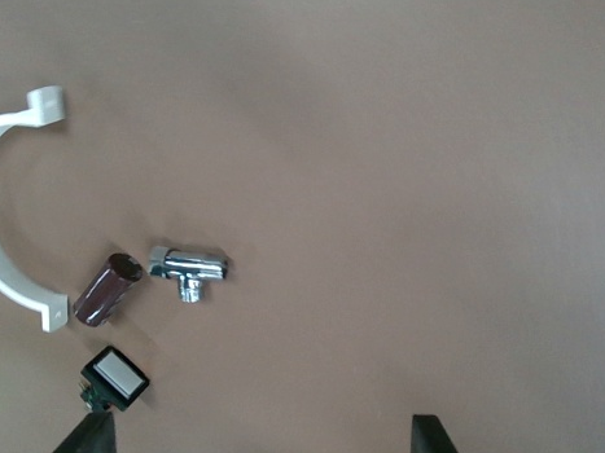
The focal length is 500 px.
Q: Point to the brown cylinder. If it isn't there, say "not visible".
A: column 108, row 289
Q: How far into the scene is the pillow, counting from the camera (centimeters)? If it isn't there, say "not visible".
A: not visible
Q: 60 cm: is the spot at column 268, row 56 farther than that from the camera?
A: no
